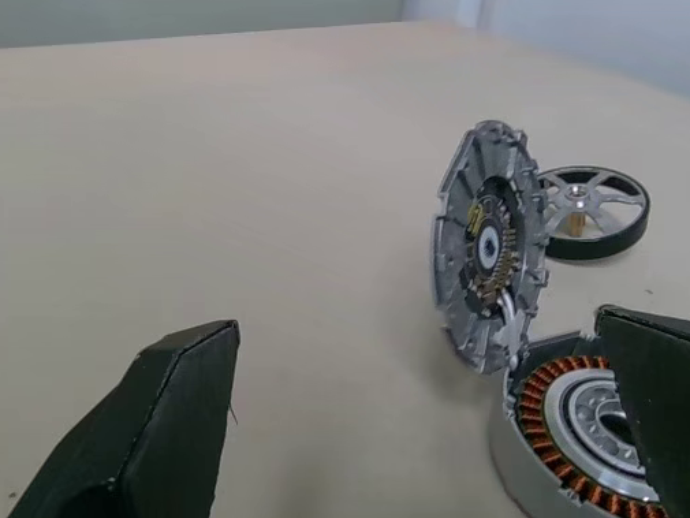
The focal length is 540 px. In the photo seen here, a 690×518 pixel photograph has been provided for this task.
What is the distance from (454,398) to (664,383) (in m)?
0.136

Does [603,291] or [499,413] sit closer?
[499,413]

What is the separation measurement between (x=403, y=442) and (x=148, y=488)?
0.476ft

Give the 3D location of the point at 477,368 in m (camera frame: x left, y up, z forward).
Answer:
(-0.040, -0.034, 0.165)

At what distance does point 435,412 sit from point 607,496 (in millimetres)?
68

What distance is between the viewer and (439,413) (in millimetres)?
206

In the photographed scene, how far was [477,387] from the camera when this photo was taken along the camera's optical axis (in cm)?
21.6

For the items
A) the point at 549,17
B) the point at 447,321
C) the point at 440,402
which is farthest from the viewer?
the point at 549,17

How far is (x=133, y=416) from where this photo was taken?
6.7cm

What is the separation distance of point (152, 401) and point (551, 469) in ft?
0.438

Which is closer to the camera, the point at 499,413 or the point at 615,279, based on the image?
the point at 499,413

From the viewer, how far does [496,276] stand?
0.606ft

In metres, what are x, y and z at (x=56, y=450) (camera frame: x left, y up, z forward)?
(0.034, -0.023, 0.064)

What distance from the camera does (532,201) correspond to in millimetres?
200

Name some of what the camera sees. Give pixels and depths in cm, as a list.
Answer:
- housing [578, 454]: 16.3 cm
- tilted lid [487, 248]: 18.0 cm

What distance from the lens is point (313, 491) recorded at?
172 mm

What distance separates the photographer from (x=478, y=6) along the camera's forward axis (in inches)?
36.79

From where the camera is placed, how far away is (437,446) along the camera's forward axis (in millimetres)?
195
